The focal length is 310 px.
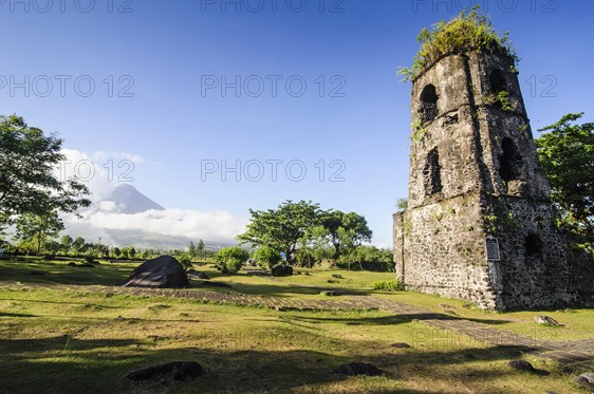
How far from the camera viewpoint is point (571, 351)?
6.29 m

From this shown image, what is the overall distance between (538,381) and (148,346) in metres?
5.98

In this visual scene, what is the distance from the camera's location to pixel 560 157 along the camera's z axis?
1877cm

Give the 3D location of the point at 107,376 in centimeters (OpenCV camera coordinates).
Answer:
(-219, 209, 364)

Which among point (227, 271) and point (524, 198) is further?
point (227, 271)

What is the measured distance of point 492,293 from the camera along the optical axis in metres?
11.3

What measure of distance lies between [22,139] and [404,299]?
22223mm

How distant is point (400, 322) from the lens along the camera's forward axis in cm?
862

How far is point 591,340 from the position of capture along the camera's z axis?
7.33m

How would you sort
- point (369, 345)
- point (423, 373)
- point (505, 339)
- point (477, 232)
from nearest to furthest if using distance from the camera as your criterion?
point (423, 373), point (369, 345), point (505, 339), point (477, 232)

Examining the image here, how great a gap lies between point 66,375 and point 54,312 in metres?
4.60

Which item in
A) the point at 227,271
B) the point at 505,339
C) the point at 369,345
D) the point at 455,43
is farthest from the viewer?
the point at 227,271

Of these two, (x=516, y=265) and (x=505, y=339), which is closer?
(x=505, y=339)

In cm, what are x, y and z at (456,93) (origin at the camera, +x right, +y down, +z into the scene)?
(761, -494, 1473)

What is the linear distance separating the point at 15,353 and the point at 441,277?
14121mm

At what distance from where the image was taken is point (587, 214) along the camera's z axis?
18.6m

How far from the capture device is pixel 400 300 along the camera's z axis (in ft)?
41.1

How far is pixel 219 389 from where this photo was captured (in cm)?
348

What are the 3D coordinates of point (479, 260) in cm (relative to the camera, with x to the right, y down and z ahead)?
(708, 247, 1188)

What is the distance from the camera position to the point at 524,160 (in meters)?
14.0

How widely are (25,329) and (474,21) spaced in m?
20.4

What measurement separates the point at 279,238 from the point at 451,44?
30.4 m

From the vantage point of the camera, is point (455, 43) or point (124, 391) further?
point (455, 43)
